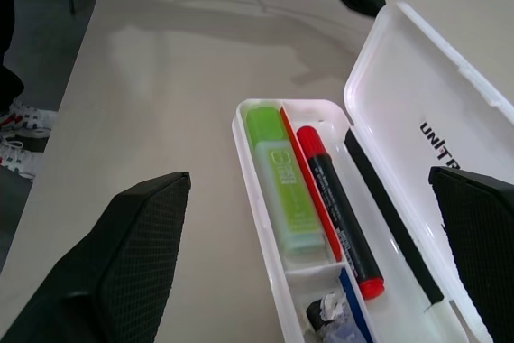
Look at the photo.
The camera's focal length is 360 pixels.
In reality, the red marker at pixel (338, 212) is 14 millimeters wide.
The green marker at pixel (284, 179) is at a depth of 226 millimeters.
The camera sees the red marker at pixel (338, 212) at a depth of 218 millimeters.
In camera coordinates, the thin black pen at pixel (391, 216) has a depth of 237 millimeters.
